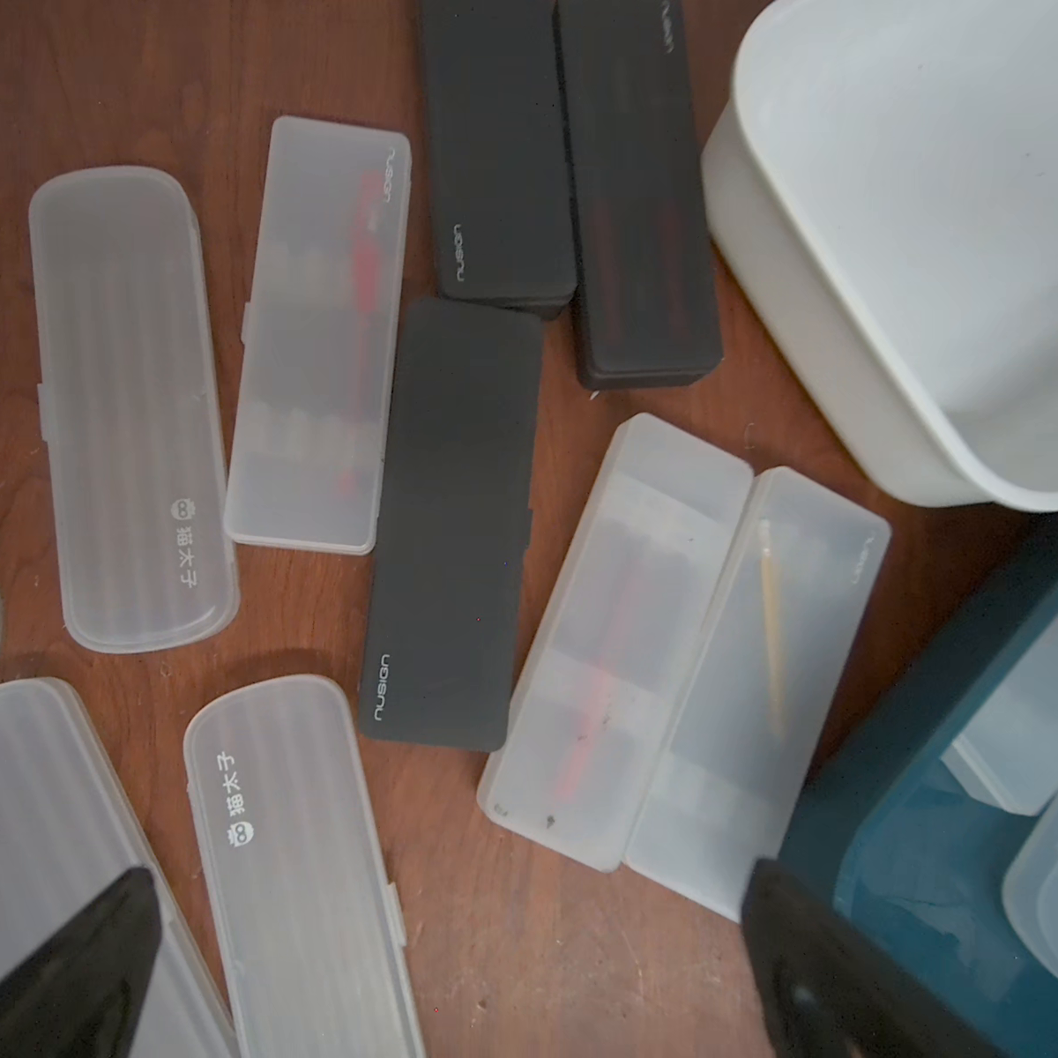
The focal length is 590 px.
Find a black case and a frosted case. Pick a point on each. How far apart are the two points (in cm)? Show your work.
Black case: pixel (466, 372), depth ≈ 28.6 cm
Frosted case: pixel (131, 431), depth ≈ 27.7 cm
Offset across the image ≈ 15.9 cm
Depth offset = 28.6 - 27.7 = 0.9 cm
Total distance = sqrt(offset across the image^2 + depth offset^2) = sqrt(15.9^2 + 0.9^2) = 15.9 cm
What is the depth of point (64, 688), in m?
0.27
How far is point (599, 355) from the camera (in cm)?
29.2
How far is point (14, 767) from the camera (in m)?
0.26
